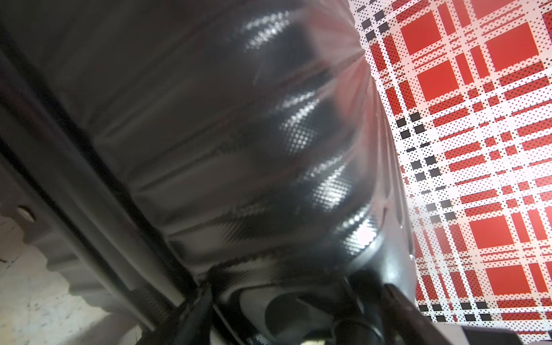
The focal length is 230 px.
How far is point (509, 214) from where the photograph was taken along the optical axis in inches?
18.47

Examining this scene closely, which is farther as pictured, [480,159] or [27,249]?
[480,159]

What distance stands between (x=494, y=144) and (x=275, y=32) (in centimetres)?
62.9

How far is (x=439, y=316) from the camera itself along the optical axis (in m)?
0.578

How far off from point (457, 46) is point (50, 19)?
0.654 metres

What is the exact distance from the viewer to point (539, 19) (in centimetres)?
39.8

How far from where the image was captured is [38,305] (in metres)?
0.162

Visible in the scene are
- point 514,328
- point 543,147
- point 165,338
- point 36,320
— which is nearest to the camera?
point 165,338

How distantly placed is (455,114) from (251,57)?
1.997 feet

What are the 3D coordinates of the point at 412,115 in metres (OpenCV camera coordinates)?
(0.337, -0.132, 0.533)

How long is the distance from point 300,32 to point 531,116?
638 millimetres

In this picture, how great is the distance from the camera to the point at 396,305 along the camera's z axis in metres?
0.078

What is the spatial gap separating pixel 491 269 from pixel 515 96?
0.371m

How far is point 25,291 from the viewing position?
159mm

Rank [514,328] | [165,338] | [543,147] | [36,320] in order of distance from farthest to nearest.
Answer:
1. [514,328]
2. [543,147]
3. [36,320]
4. [165,338]

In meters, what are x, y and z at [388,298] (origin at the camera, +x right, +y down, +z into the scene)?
(0.042, 0.044, 0.083)

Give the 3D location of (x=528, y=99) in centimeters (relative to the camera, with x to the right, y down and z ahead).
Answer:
(52.2, -14.1, 42.3)

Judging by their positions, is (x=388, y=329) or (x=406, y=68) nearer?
(x=388, y=329)

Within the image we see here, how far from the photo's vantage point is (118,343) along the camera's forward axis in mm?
185

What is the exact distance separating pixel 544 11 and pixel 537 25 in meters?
0.024

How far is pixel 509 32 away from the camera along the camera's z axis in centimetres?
42.1

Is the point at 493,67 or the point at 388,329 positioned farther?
the point at 493,67

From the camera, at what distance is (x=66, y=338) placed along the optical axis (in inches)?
6.58
